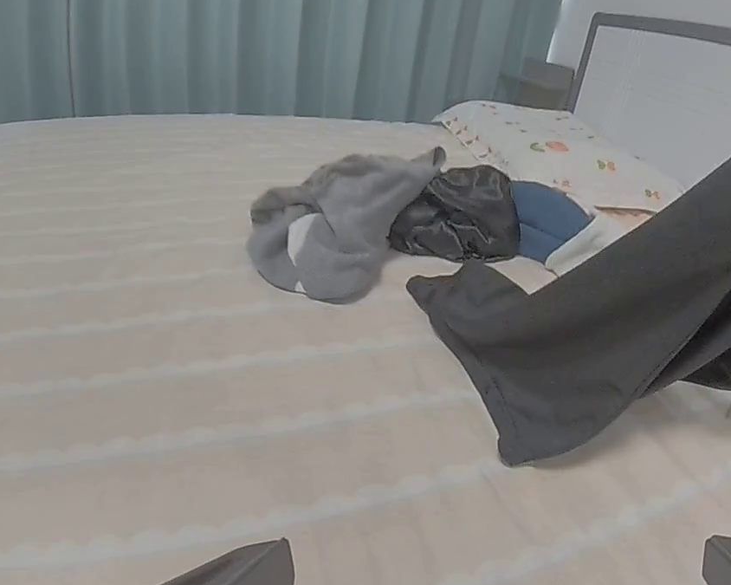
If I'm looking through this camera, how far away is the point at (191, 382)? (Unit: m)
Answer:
The camera is 0.362 m from the point at (191, 382).
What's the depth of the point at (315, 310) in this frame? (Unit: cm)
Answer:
I'd say 45.6 cm.
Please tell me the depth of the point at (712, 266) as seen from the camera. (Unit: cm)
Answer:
19.4 cm or so.
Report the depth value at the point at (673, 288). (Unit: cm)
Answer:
The depth is 21.6 cm.
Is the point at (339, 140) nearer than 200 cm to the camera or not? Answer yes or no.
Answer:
yes
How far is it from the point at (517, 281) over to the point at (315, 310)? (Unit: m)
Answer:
Close to 0.254 m.
